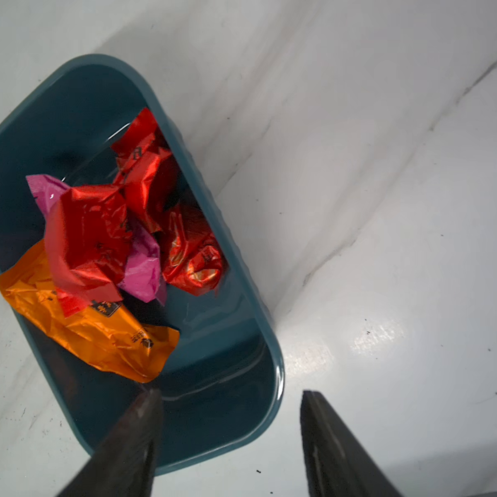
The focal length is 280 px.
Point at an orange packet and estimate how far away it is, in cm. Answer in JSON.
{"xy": [124, 347], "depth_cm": 21.2}
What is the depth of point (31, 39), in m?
0.24
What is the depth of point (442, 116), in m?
0.18
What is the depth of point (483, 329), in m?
0.18
